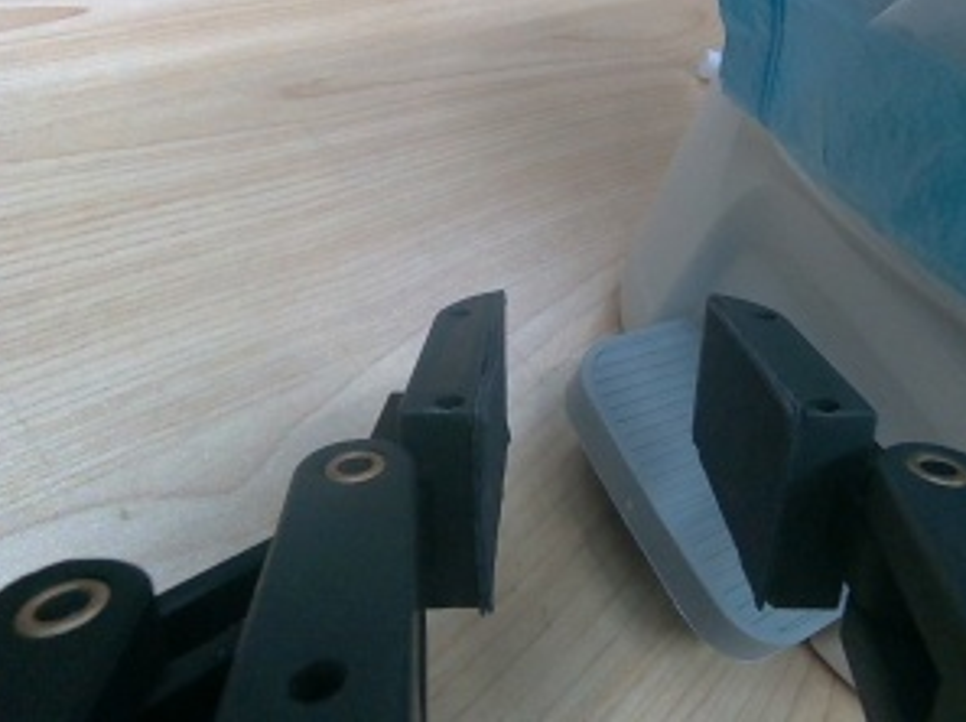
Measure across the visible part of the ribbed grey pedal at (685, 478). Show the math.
Real size ≈ 6.5 cm
Opposite edges: (614, 337), (773, 651)
Apparent size = √((773 - 614)² + (651 - 337)²) = 352 px
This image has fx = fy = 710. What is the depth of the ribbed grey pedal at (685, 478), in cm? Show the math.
Depth = focal length · real size / apparent size = 710 · 6.5 / 352 = 13.1 cm
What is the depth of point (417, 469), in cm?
7.7
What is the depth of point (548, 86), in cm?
25.8
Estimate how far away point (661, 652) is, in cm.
14.4
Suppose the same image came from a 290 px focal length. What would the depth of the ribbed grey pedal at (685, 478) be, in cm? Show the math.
Depth = focal length · real size / apparent size = 290 · 6.5 / 352 = 5.4 cm
